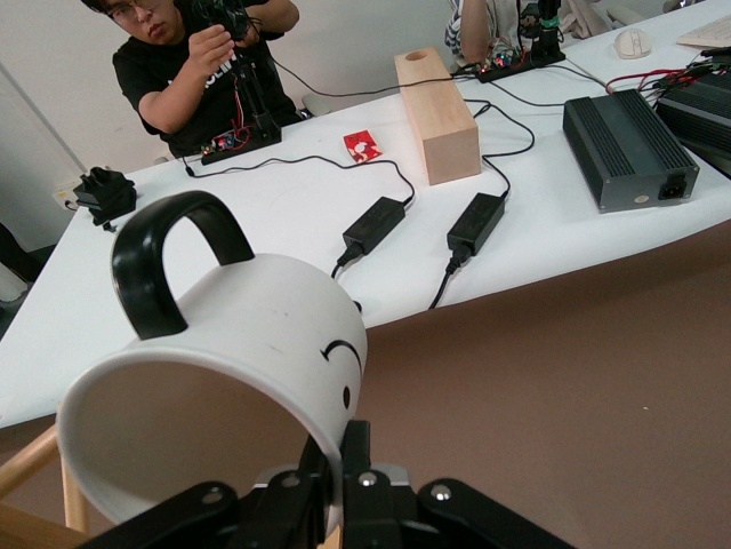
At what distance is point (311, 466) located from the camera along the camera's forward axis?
0.13m

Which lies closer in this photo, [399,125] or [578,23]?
[399,125]

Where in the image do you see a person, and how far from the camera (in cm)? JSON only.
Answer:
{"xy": [189, 69], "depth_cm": 99.0}

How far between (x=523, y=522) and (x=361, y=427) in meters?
0.07

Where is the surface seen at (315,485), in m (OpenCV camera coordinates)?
(-0.015, 0.057, 0.122)

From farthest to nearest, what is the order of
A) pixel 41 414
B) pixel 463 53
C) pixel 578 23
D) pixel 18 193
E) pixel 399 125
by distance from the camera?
pixel 18 193 → pixel 578 23 → pixel 463 53 → pixel 399 125 → pixel 41 414

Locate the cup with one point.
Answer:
(229, 378)

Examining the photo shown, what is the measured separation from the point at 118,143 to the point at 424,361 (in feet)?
6.24

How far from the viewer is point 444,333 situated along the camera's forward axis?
551 millimetres

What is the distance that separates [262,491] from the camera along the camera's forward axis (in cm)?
11.9

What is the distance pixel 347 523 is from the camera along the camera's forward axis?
0.09 m

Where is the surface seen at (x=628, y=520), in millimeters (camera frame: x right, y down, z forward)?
(222, 206, 374)

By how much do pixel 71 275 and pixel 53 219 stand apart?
5.116 ft

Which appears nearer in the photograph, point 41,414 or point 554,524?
point 554,524

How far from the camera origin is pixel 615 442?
1.378ft

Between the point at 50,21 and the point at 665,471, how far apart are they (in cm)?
213.0

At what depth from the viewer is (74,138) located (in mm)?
1851

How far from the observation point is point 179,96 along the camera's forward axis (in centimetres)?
110.0

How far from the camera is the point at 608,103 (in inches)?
29.20
